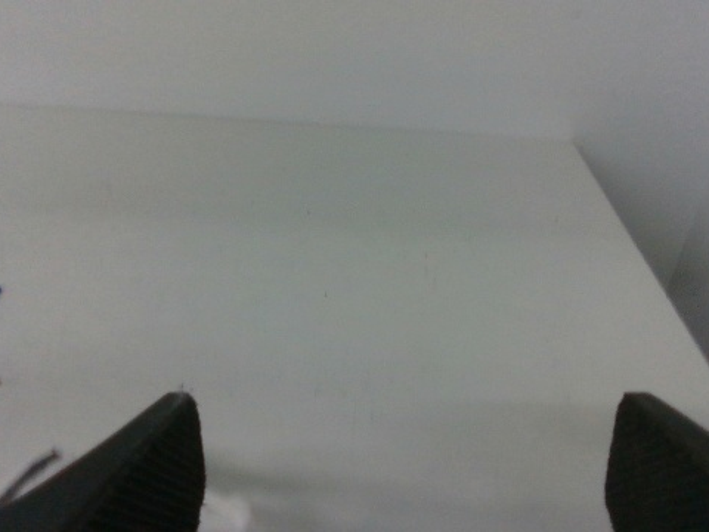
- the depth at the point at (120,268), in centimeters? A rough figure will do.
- It's 42 cm away.
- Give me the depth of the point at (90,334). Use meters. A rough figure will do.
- Approximately 0.36 m.
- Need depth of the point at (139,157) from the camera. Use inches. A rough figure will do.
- Close to 22 in.
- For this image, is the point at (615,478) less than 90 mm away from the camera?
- no
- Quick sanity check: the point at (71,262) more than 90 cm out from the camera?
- no
